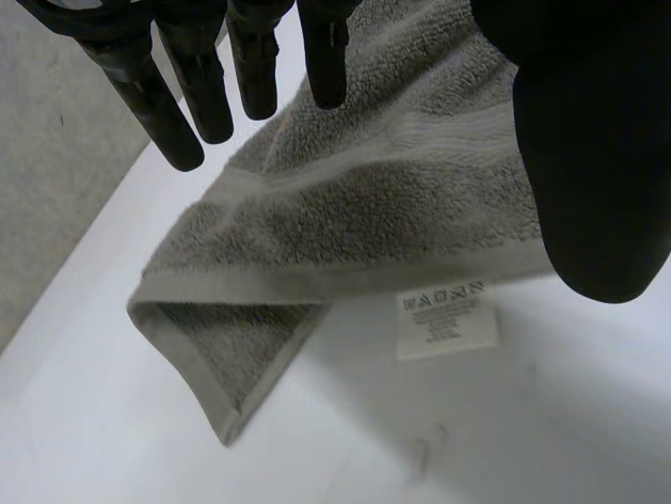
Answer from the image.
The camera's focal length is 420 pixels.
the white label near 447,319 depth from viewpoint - 7.1 inches
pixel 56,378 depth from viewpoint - 15.7 inches
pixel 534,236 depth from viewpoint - 6.7 inches
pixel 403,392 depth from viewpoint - 6.9 inches
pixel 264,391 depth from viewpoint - 8.8 inches
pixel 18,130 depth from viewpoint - 19.9 inches
